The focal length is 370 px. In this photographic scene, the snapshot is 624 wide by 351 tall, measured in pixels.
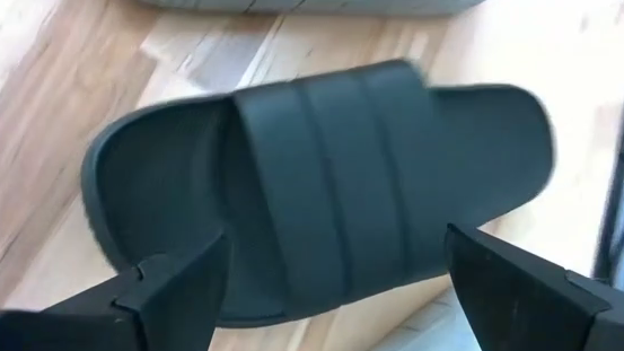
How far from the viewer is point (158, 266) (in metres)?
0.073

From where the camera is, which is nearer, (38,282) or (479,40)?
(38,282)

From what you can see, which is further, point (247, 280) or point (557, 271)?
point (247, 280)

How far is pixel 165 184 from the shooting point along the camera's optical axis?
13.9 centimetres

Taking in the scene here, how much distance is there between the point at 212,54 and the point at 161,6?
3.0cm

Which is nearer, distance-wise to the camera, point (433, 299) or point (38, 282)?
point (38, 282)

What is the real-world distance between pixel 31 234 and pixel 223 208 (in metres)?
0.077

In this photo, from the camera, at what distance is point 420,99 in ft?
0.490

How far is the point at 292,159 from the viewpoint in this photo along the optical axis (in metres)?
0.138

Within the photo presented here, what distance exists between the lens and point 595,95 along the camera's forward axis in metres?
0.327

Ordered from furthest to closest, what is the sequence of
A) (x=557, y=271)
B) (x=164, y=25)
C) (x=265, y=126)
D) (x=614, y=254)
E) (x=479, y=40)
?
1. (x=614, y=254)
2. (x=479, y=40)
3. (x=164, y=25)
4. (x=265, y=126)
5. (x=557, y=271)

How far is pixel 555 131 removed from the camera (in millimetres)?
298

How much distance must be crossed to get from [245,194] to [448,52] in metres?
0.184

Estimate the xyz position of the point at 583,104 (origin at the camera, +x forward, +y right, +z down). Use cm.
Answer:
(31.8, 24.0, -6.3)

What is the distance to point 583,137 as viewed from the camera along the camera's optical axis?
1.033ft

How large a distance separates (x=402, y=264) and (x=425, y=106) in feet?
0.215

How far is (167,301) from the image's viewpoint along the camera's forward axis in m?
0.066

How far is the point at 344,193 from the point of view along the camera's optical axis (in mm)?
145

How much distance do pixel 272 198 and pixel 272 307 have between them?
0.048m

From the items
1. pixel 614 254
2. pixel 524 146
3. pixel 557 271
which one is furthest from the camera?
pixel 614 254

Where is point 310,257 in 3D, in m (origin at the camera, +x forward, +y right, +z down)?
(0.143, 0.000, 0.032)

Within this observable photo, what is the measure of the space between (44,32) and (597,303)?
198 millimetres

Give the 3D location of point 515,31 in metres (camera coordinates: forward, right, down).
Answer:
(0.282, 0.158, -0.113)
